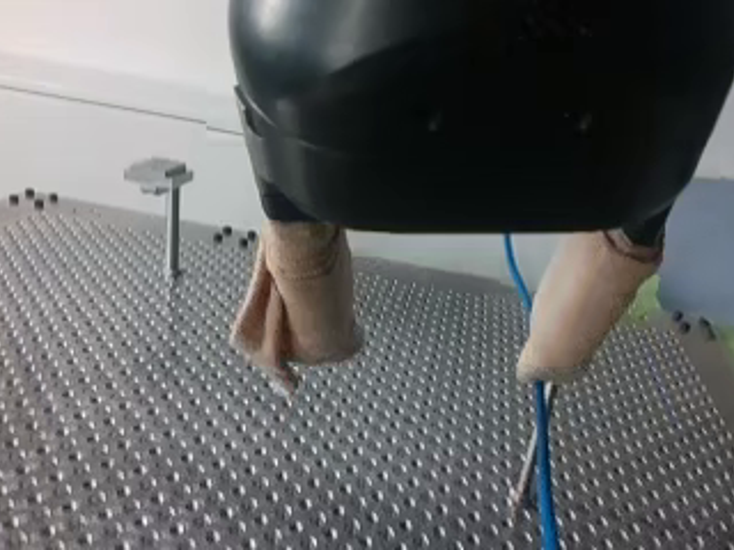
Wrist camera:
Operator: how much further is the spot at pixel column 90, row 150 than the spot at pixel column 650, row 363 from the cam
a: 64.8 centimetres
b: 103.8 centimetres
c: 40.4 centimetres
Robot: a: 64.8 centimetres
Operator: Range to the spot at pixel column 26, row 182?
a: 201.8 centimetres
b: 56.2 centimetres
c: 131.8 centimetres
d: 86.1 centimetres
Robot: c: 131.8 centimetres
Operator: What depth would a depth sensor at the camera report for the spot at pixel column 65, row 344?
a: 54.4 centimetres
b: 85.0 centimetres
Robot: a: 54.4 centimetres
